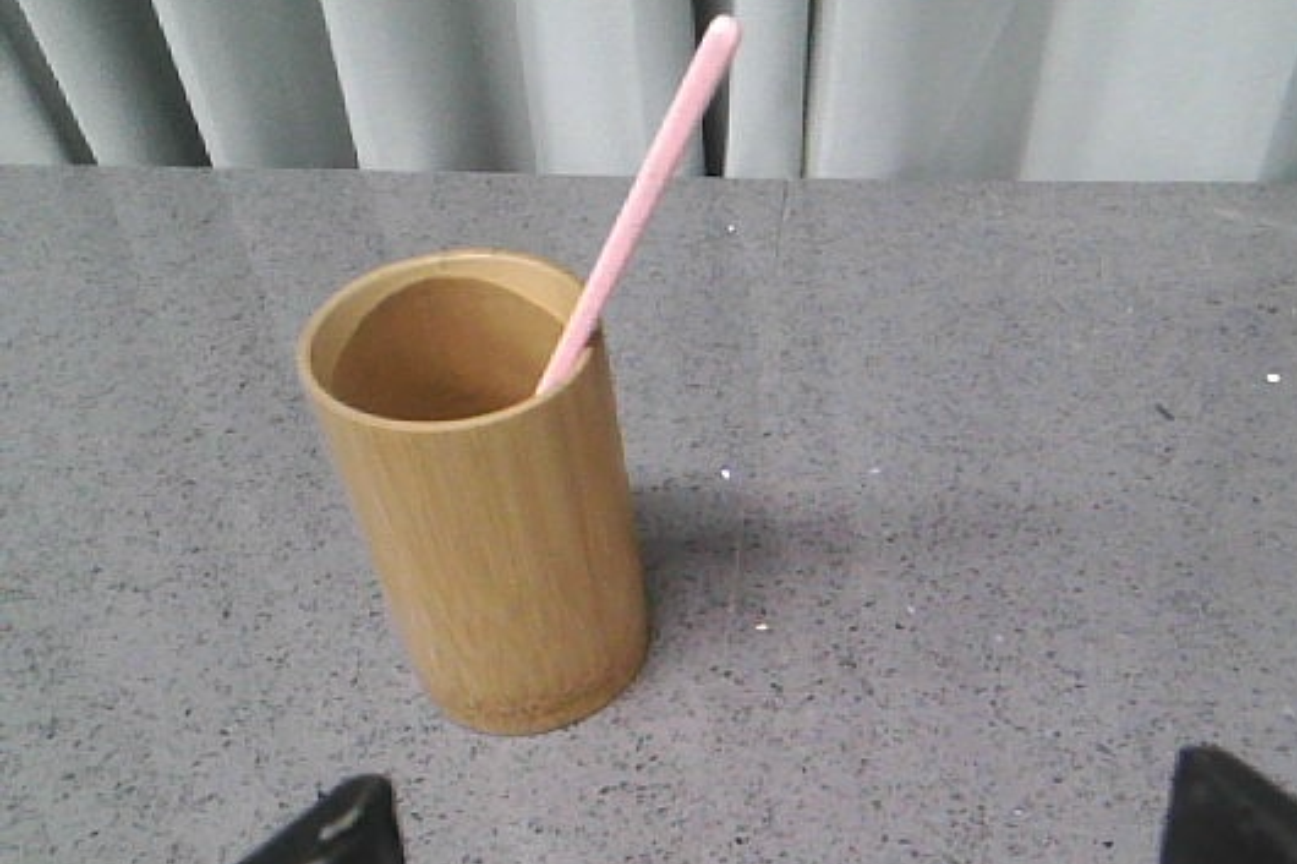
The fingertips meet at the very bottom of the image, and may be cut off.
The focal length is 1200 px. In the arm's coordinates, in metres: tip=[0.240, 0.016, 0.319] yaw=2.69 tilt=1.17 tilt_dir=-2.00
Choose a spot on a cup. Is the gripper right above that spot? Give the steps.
Cup: at (485, 490)
Spot straight below the gripper: below the picture
Error right in the picture ≈ -0.083 m
Error up in the picture ≈ 0.165 m
Picture right, in the arm's axes = (cos(yaw), sin(yaw)) = (cos(2.69), sin(2.69)) = (-0.900, 0.436)
Picture up, in the arm's axes = (-sin(yaw), cos(yaw)) = (-0.436, -0.900)
Move = error right × picture right + error up × picture up = -0.083 × (-0.900, 0.436) + 0.165 × (-0.436, -0.900) = (0.003, -0.185) m
New position = tip + move = (0.240, 0.016) + (0.003, -0.185) = (0.243, -0.169) m
Length of the move = √(0.003² + (-0.185)²) = 0.185 m
Lined up (within 0.02 m)? 0.185 ≥ 0.02, so no
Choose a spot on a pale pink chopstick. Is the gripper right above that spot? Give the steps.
Pale pink chopstick: at (720, 37)
Spot straight below the gripper: below the picture
Error right in the picture ≈ -0.013 m
Error up in the picture ≈ 0.190 m
Picture right, in the arm's axes = (cos(yaw), sin(yaw)) = (cos(2.69), sin(2.69)) = (-0.900, 0.436)
Picture up, in the arm's axes = (-sin(yaw), cos(yaw)) = (-0.436, -0.900)
Move = error right × picture right + error up × picture up = -0.013 × (-0.900, 0.436) + 0.190 × (-0.436, -0.900) = (-0.071, -0.177) m
New position = tip + move = (0.240, 0.016) + (-0.071, -0.177) = (0.169, -0.161) m
Length of the move = √((-0.071)² + (-0.177)²) = 0.191 m
Lined up (within 0.02 m)? 0.191 ≥ 0.02, so no
